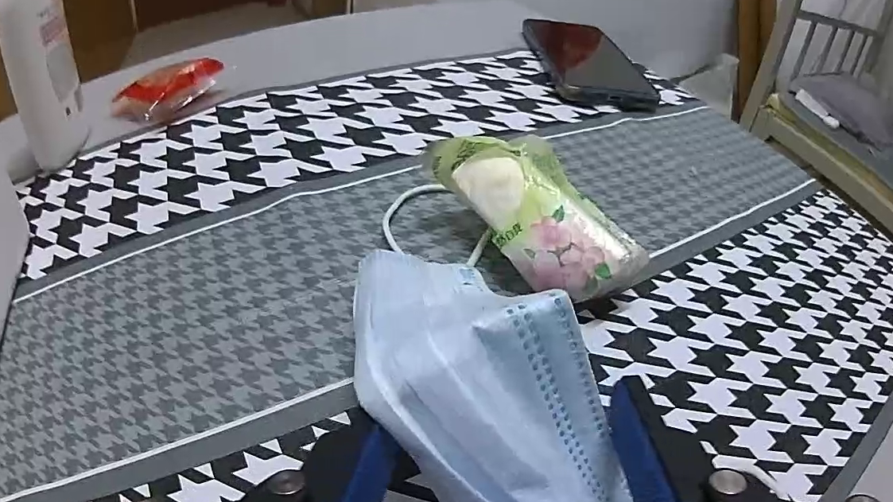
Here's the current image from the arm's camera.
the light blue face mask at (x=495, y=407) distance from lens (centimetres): 9.6
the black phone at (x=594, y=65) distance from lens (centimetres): 35.0
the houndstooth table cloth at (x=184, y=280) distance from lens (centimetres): 17.2
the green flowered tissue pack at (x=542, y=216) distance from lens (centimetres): 18.0
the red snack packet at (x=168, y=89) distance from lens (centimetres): 24.8
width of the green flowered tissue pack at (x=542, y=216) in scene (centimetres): 3.9
